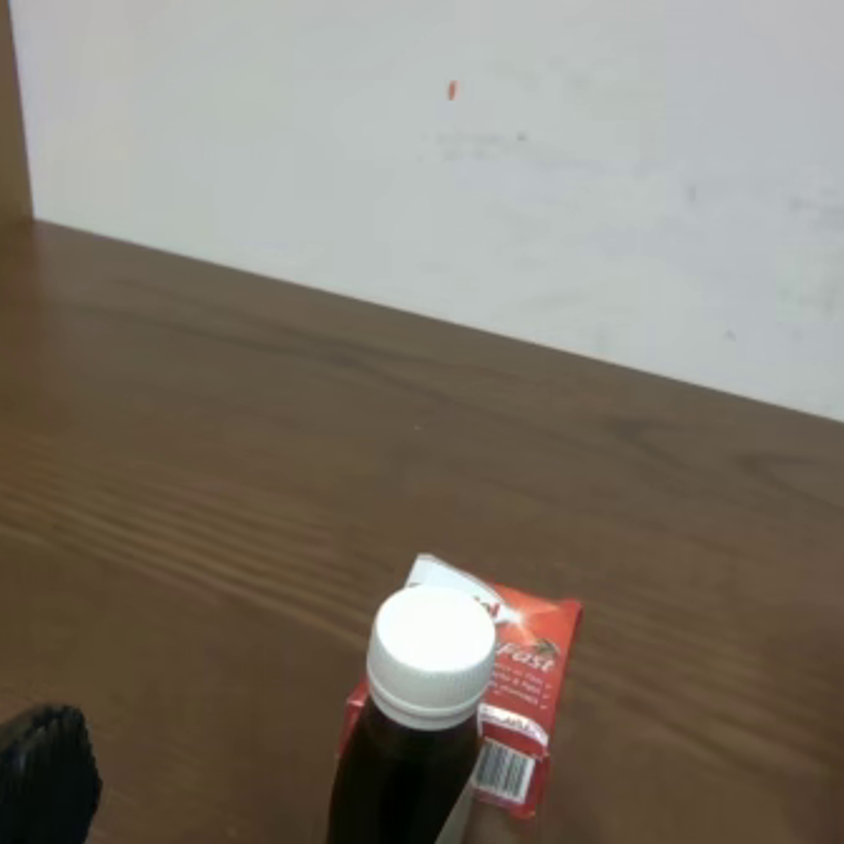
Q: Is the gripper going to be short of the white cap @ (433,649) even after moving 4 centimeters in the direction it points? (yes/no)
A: Yes.
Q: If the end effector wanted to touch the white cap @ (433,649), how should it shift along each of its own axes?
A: 0.6 centimeters left, 5.1 centimeters down, 7.9 centimeters forward.
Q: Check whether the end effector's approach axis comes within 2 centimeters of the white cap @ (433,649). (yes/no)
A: No.
